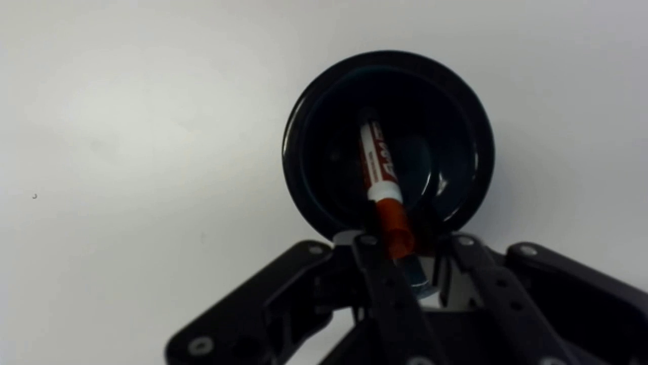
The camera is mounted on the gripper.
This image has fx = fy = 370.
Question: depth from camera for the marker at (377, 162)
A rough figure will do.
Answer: 19cm

